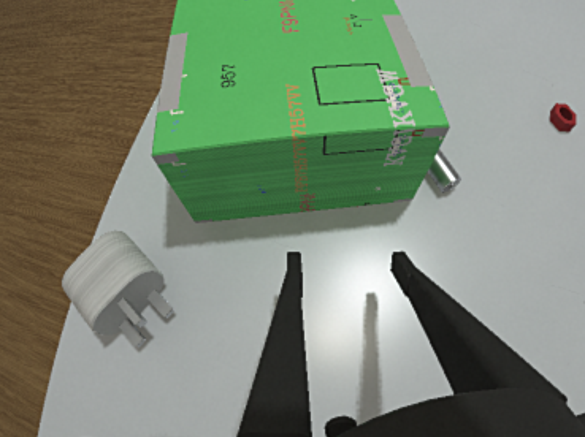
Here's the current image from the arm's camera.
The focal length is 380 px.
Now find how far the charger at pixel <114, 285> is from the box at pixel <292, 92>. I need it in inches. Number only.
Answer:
4.6
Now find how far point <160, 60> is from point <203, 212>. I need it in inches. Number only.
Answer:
51.9
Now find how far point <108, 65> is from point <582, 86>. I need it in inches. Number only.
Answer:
60.0
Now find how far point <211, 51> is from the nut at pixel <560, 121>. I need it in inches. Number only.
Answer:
9.5
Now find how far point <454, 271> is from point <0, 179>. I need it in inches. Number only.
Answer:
59.0
